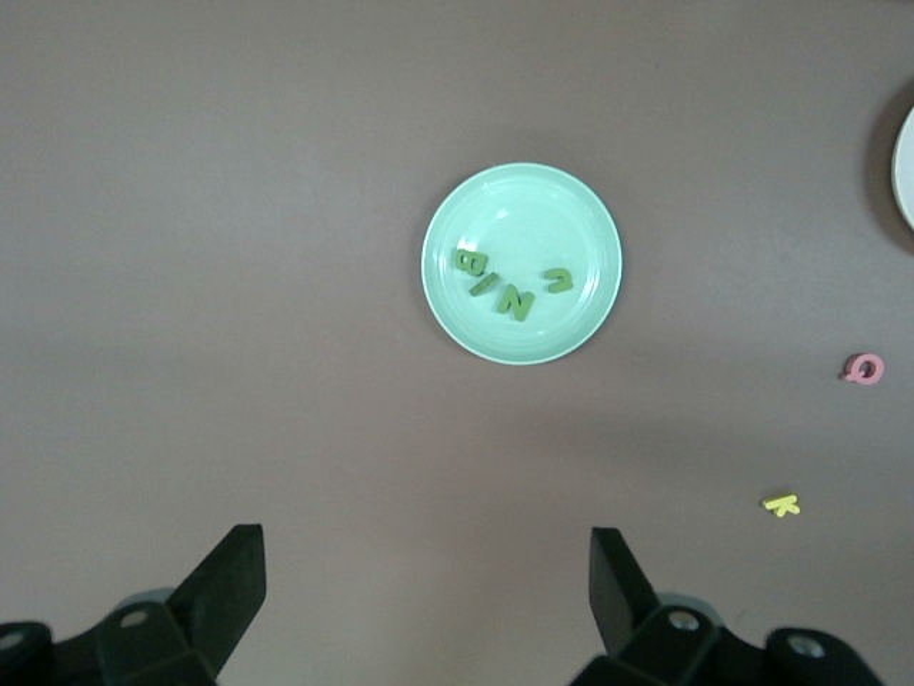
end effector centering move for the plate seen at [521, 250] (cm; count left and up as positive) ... [-7, 13]
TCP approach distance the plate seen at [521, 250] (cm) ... 42
